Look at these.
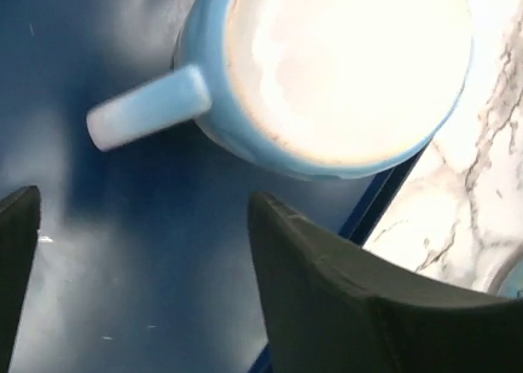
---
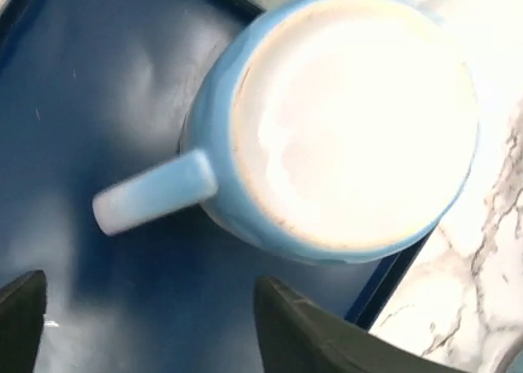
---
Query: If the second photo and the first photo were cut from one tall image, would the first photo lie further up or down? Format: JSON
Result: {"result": "down"}
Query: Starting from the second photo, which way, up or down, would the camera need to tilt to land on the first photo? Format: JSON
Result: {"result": "down"}
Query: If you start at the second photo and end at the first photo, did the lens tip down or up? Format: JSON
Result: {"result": "down"}
